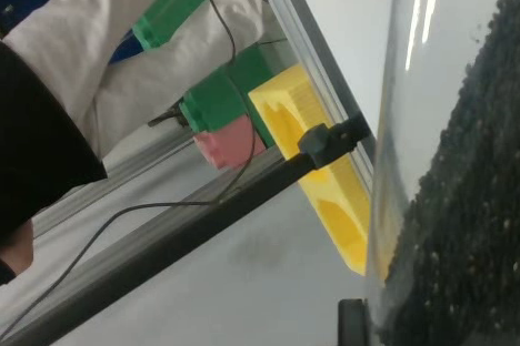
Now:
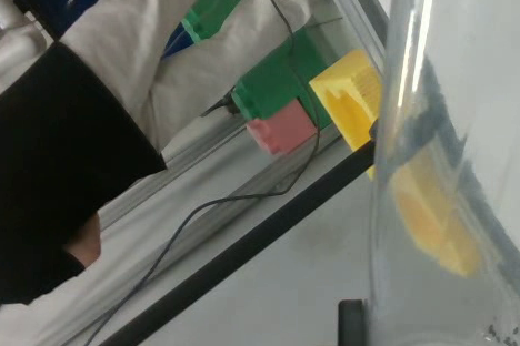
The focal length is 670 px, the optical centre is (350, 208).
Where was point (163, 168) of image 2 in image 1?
[104, 176]
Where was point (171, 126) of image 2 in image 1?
[114, 134]
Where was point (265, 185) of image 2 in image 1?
[209, 199]
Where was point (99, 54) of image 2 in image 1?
[43, 56]
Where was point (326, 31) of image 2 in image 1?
[278, 47]
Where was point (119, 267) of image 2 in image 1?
[52, 276]
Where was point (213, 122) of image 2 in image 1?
[161, 134]
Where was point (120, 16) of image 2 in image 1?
[69, 19]
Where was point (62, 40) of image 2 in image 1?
[6, 40]
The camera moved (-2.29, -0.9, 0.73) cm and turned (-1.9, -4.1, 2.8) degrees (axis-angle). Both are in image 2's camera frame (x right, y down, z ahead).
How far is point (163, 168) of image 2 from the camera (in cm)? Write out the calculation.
Match in image 1: (104, 176)
Lens distortion: small
With the camera's turn undone = (104, 176) rotated by (1.9, 4.1, -2.8) degrees = (155, 165)
Parallax in x = 155 - 163 = -8 px, too small to triangulate
Depth ≈ 190.8 cm
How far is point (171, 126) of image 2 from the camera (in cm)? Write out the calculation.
Match in image 1: (114, 134)
Lens distortion: small
With the camera's turn undone = (114, 134) rotated by (1.9, 4.1, -2.8) degrees = (162, 124)
Parallax in x = 162 - 171 = -9 px, too small to triangulate
Depth ≈ 187.0 cm
